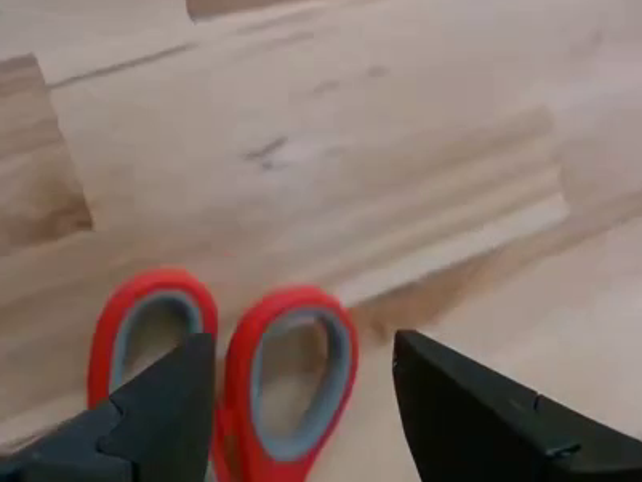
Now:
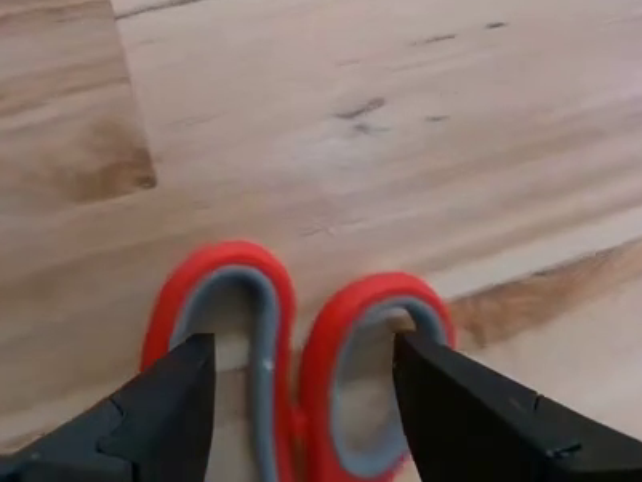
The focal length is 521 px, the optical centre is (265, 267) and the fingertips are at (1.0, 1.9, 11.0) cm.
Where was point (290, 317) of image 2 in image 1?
[213, 330]
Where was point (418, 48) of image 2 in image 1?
[312, 95]
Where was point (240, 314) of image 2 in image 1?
[167, 332]
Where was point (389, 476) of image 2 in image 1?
[311, 459]
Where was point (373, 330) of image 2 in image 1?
[285, 336]
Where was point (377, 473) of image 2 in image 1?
[299, 456]
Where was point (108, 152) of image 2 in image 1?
[48, 202]
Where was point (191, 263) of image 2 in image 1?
[125, 291]
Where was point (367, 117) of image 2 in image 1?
[272, 155]
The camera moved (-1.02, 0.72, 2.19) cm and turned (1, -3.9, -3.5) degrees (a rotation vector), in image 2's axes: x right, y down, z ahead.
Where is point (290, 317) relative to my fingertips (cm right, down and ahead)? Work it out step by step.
Same point in image 1: (213, 330)
Lens distortion: small
Without the rotation = (213, 330) rotated by (-1, 3.9, 3.5) degrees = (245, 337)
Parallax in x = 245 − 290 = -45 px
Pixels from centre = 245 − 265 = -20 px
Depth = (focal length × move right − pixels from centre × move ahead) ÷ parallax = (521 × (-1.02) − (-20) × 2.19) ÷ (-45) = (-531.42 − (-43.8)) ÷ (-45) = -487.62 ÷ (-45) = 10.8 cm
Right of the camera = (x − centre x) × depth ÷ focal length = (290 − 265) × 10.8 ÷ 521 = 0.5 cm
Down from the camera = (y − centre y) × depth ÷ focal length = (317 − 267) × 10.8 ÷ 521 = 1.0 cm
Offset = (right, down, depth) − fingertips = (0.5, 1.0, 10.8) − (1.0, 1.9, 11.0) = (-0.5, -0.9, -0.2) cm
Would the fingertips close on that exact spot? yes
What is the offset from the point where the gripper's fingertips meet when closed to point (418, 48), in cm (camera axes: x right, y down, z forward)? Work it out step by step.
Same point in image 1: (312, 95)
Lens distortion: small
Without the rotation = (312, 95) rotated by (-1, 3.9, 3.5) degrees = (358, 108)
Parallax in x = 358 − 418 = -60 px
Pixels from centre = 358 − 265 = 93 px
Depth = (focal length × move right − pixels from centre × move ahead) ÷ parallax = (521 × (-1.02) − 93 × 2.19) ÷ (-60) = (-531.42 − 203.67) ÷ (-60) = -735.09 ÷ (-60) = 12.3 cm
Right of the camera = (x − centre x) × depth ÷ focal length = (418 − 265) × 12.3 ÷ 521 = 3.6 cm
Down from the camera = (y − centre y) × depth ÷ focal length = (48 − 267) × 12.3 ÷ 521 = -5.2 cm
Offset = (right, down, depth) − fingertips = (3.6, -5.2, 12.3) − (1.0, 1.9, 11.0) = (2.6, -7.1, 1.3) cm
Would the fingertips close on that exact spot? no
